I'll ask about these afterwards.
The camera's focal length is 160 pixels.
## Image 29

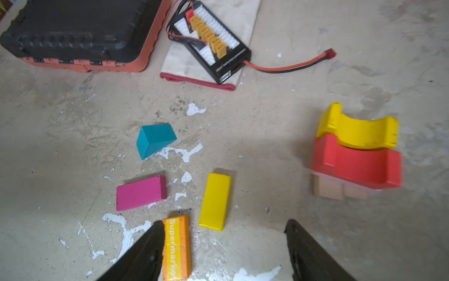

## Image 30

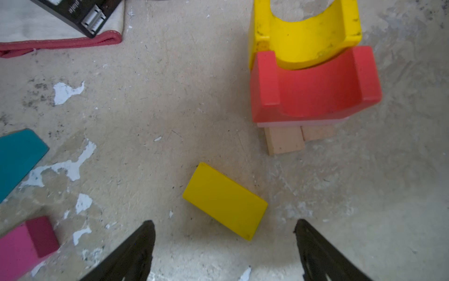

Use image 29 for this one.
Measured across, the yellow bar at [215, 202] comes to 30 mm.
